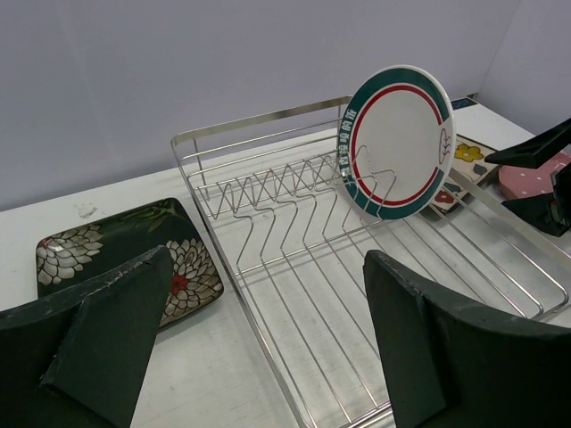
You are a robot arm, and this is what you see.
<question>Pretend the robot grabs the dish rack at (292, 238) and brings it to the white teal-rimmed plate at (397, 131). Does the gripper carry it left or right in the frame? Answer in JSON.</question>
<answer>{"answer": "right"}</answer>
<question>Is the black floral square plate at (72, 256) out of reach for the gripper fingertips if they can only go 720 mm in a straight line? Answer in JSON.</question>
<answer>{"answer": false}</answer>
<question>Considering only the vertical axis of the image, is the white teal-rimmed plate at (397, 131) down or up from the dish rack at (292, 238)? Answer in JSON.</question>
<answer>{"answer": "up"}</answer>
